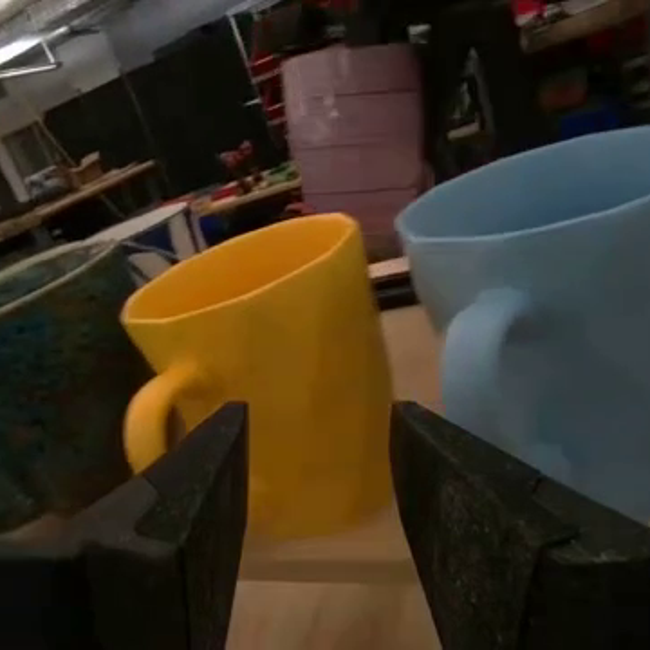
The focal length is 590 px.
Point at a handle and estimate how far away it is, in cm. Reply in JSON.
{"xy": [150, 407], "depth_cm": 17.5}
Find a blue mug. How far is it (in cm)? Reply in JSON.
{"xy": [575, 244], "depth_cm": 13.6}
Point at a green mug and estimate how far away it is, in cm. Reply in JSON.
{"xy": [26, 362], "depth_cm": 22.4}
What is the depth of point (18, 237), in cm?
356.6
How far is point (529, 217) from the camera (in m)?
0.209
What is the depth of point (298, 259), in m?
0.241
